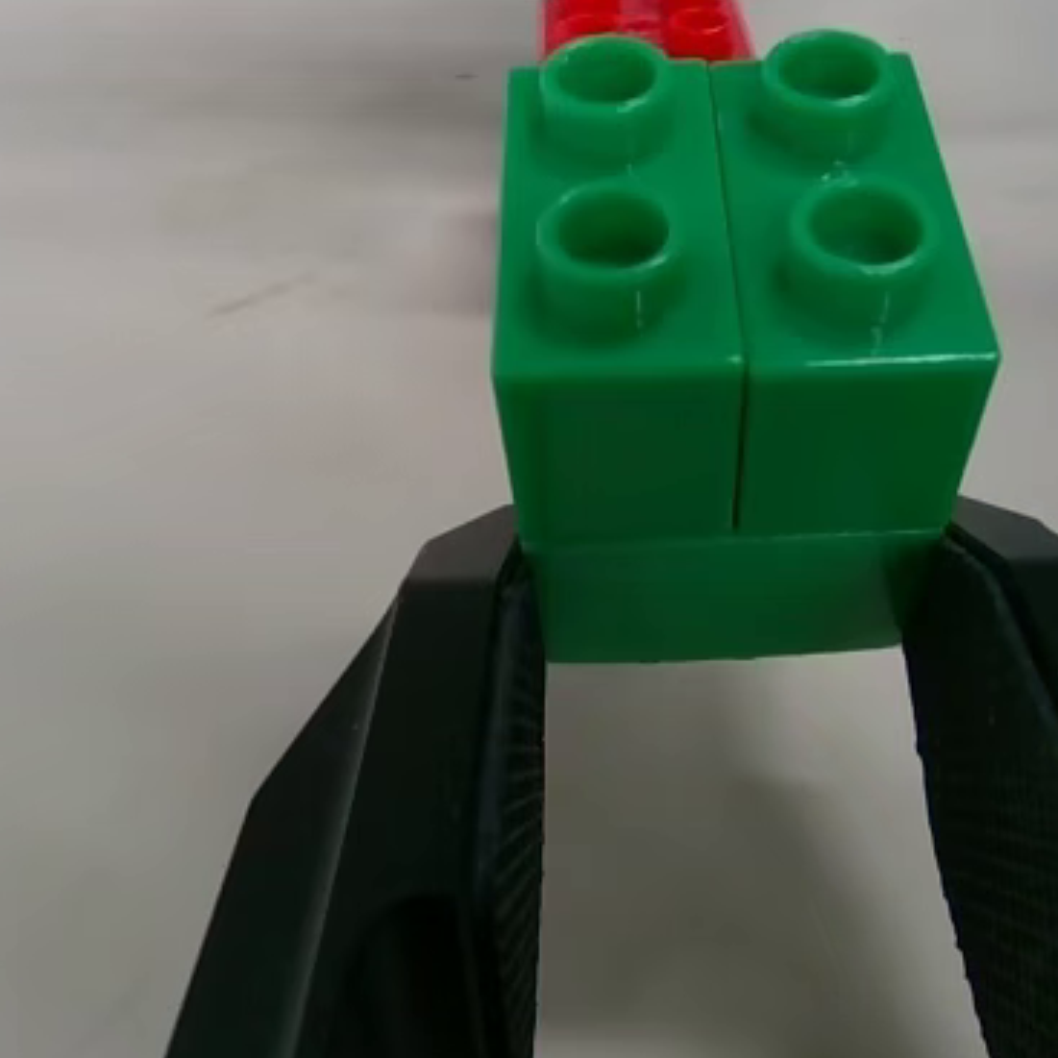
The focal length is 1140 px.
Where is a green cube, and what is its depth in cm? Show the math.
Pixel: (727, 338)
Edge pixels: (495, 344), (986, 309)
Apparent size = sqrt((986 - 495)**2 + (344 - 309)**2) = 492 px
Real size ~ 3.3 cm
Distance = focal length * real size / apparent size = 1140 * 3.3 / 492 = 7.6 cm
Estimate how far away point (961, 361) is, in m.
0.074
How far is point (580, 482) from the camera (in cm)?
8.2
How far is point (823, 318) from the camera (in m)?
0.076
